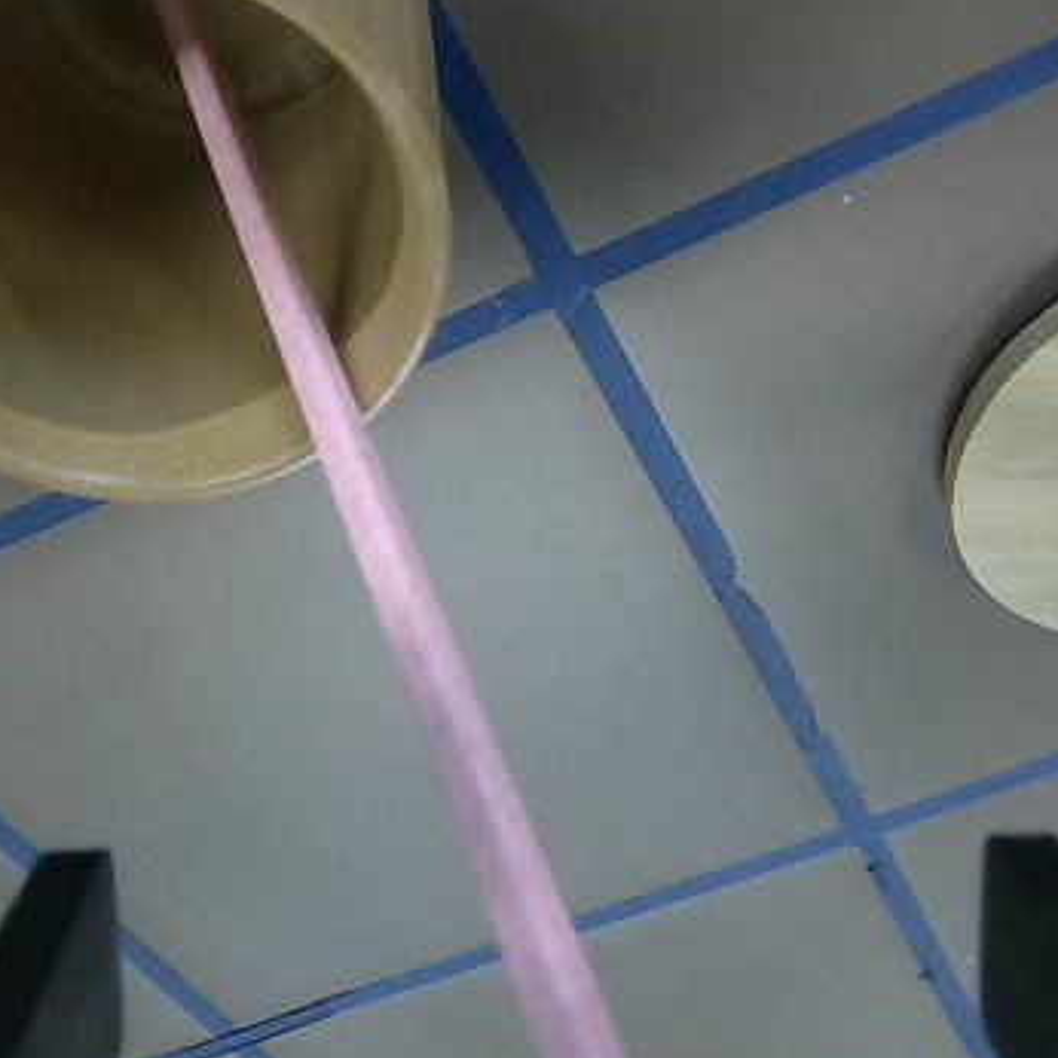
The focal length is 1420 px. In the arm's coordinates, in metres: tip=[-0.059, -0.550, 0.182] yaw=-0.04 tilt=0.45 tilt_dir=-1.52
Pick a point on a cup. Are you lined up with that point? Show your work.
Cup: pixel (22, 264)
Spot straight below the gripper: (538, 869)
Offset right in the picture ~ -0.071 m
Offset up in the picture ~ 0.028 m
Picture right, in the arm's axes = (cos(yaw), sin(yaw)) = (cos(-0.04), sin(-0.04)) = (0.999, -0.040)
Picture up, in the arm's axes = (-sin(yaw), cos(yaw)) = (0.040, 0.999)
Move = offset right * picture right + offset up * picture up = -0.071 * (0.999, -0.040) + 0.028 * (0.040, 0.999) = (-0.070, 0.031) m
Goal = tip + move = (-0.059, -0.550) + (-0.070, 0.031) = (-0.129, -0.519) m
Distance to move = sqrt((-0.070)**2 + 0.031**2) = 0.077 m
Lined up (within 0.02 m)? 0.077 >= 0.02, so no
